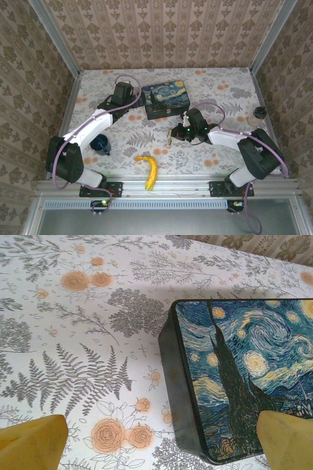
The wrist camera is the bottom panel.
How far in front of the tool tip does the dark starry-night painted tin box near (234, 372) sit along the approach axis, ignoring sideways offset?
I'd say 4.3 inches.
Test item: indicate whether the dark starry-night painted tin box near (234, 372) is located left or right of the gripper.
Pretty sure it's right.
